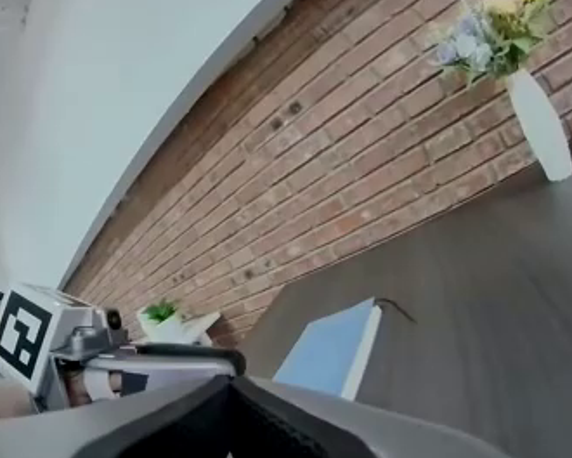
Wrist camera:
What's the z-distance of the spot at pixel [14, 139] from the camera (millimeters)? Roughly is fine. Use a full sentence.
From the lens, the spot at pixel [14, 139] is about 1212 mm away.
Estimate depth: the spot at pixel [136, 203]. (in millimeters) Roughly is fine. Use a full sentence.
The distance from the camera to the spot at pixel [136, 203] is 1060 mm.
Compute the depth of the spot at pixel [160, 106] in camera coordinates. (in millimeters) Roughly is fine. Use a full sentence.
The distance from the camera to the spot at pixel [160, 106] comes out to 710 mm.
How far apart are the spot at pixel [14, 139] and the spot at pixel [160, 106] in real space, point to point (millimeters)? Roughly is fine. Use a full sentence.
The spot at pixel [160, 106] lies at a distance from the spot at pixel [14, 139] of about 1589 mm.
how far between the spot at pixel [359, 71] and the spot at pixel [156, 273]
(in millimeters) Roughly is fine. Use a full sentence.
The distance from the spot at pixel [359, 71] to the spot at pixel [156, 273] is 1139 mm.
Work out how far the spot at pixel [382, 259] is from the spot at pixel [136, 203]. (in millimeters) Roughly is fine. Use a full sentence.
A straight line from the spot at pixel [382, 259] to the spot at pixel [136, 203] would be 1016 mm long.
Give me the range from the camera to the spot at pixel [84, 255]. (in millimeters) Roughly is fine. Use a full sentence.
The camera sees the spot at pixel [84, 255] at a depth of 1364 mm.
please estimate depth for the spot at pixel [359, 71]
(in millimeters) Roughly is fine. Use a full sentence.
The camera sees the spot at pixel [359, 71] at a depth of 627 mm.
